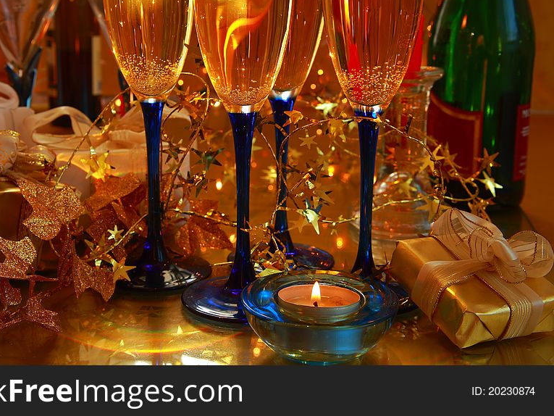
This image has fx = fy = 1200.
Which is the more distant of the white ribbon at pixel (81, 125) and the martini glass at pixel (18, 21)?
martini glass

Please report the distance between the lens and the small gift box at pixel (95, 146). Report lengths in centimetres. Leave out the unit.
75.7

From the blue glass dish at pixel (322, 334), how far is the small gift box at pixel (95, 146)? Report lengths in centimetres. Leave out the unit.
24.9

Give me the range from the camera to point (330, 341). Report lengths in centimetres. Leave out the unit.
56.7

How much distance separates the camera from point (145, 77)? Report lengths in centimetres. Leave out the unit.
65.1

